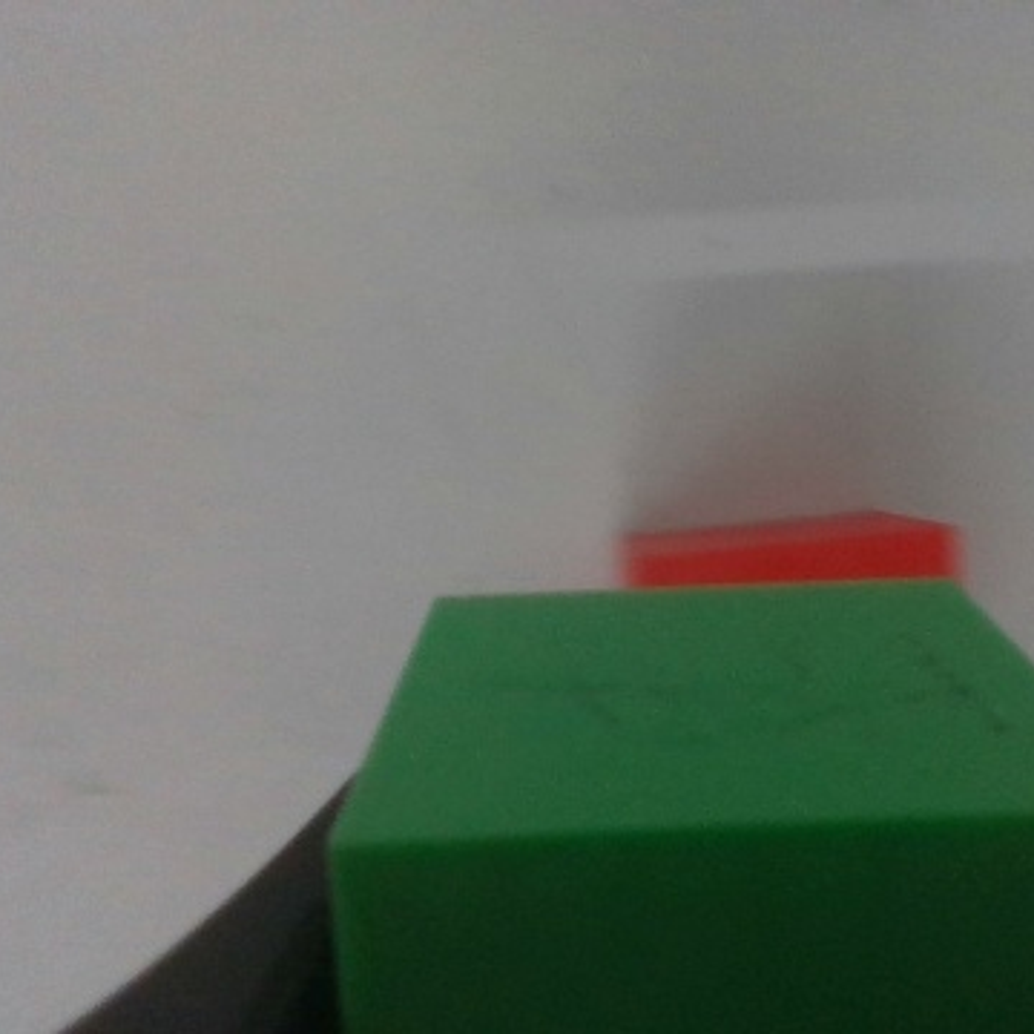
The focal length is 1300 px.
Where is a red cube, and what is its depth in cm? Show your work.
Pixel: (785, 552)
Edges: (621, 556), (956, 543)
Span in pixels = sqrt((956 - 621)^2 + (556 - 543)^2) = 335 px
Real span ≈ 6.3 cm
Depth = focal length * real span / span in pixels = 1300 * 6.3 / 335 = 24.4 cm
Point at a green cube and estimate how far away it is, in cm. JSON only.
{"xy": [748, 805], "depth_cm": 8.4}
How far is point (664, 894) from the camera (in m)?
0.081
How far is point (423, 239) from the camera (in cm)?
23.5
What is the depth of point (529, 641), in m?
0.126
